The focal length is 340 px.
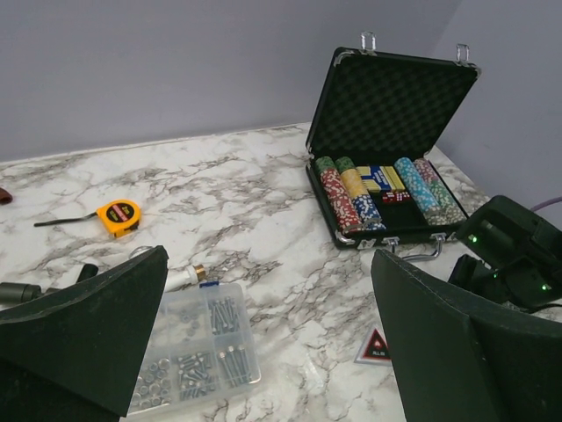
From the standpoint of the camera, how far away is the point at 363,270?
1.918 ft

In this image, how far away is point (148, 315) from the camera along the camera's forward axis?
13.1 cm

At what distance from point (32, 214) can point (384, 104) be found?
62.5 centimetres

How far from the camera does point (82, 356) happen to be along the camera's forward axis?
8.9 cm

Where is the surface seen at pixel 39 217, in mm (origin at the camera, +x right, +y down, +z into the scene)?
(-370, 4, 515)

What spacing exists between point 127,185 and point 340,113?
15.88 inches

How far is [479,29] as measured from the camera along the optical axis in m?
0.75

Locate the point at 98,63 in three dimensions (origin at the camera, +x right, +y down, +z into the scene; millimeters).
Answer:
(-284, -233, 523)

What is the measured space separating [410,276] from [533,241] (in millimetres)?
331

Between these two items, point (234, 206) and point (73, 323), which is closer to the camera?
point (73, 323)

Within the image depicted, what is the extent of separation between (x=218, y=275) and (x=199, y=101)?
1.129 ft

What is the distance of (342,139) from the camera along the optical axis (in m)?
0.69

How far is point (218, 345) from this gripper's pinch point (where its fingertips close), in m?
0.32

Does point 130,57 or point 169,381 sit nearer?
point 169,381

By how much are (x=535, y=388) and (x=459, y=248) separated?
681mm

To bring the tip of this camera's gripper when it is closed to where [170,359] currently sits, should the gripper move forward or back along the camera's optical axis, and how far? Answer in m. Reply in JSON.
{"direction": "forward", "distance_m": 0.273}

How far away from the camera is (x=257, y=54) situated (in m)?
0.64

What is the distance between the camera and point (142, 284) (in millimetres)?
126

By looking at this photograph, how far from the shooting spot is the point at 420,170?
739mm

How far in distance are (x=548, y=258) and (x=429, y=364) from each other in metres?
0.35

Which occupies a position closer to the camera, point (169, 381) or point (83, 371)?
point (83, 371)

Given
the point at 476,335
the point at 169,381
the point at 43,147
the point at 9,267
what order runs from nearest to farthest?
the point at 476,335 → the point at 169,381 → the point at 9,267 → the point at 43,147

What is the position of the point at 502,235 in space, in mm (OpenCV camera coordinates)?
(246, 22, 382)

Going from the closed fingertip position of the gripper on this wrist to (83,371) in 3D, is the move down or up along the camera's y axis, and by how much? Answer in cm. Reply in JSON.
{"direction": "down", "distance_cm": 2.2}

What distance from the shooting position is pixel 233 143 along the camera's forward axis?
28.30 inches

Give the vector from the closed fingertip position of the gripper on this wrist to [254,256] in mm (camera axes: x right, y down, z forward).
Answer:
(-41, 47, 406)

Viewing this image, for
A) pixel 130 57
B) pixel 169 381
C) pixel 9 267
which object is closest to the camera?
pixel 169 381
